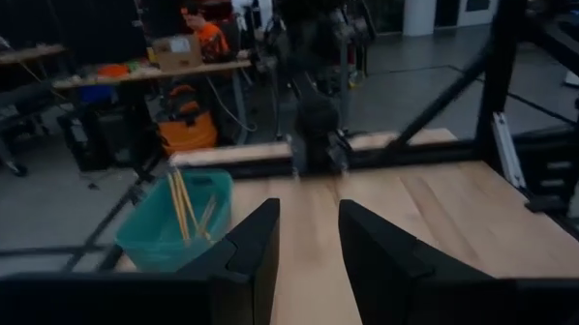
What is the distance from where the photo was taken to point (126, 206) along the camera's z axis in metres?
2.242

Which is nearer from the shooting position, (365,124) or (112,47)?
(365,124)

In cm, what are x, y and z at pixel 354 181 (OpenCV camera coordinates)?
(13.9, 4.0, 67.2)

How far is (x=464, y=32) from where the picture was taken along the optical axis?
19.262 feet

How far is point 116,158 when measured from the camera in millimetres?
2742

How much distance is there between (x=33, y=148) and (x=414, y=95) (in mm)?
4361

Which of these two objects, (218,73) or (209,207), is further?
(218,73)

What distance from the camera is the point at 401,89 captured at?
12.746 feet

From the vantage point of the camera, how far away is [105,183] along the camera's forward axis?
8.437 ft

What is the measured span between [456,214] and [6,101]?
146.49 inches

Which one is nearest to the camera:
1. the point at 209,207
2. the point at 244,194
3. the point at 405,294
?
the point at 405,294

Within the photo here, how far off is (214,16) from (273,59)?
10.999 feet

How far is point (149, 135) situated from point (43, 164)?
3.917 ft

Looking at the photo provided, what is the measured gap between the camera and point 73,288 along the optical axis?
3.4cm

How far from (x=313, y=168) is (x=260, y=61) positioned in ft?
0.982

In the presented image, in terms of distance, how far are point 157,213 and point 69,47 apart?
4.164 m

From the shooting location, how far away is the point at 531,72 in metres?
3.850

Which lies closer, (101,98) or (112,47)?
(101,98)

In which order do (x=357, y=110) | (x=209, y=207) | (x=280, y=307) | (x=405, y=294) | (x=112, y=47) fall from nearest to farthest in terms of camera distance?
(x=405, y=294) < (x=280, y=307) < (x=209, y=207) < (x=357, y=110) < (x=112, y=47)

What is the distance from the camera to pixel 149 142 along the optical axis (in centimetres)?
283.2

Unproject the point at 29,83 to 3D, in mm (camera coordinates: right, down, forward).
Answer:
(-2643, -802, 3120)

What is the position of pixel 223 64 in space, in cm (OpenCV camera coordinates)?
(-54.3, -80.4, 255.4)

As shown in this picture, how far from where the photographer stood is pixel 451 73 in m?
4.249
